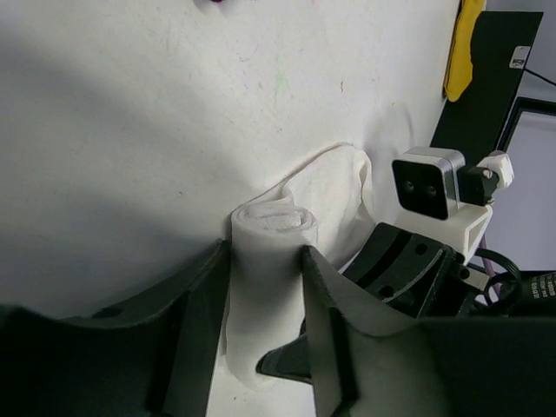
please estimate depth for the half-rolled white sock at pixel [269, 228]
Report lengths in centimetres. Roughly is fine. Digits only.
14
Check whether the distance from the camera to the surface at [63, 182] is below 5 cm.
no
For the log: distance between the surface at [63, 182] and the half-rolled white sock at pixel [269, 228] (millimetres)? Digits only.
76
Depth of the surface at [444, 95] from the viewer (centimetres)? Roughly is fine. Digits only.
45
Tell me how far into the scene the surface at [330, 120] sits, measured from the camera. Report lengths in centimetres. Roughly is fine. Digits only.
20
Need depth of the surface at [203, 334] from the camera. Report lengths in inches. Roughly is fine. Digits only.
4
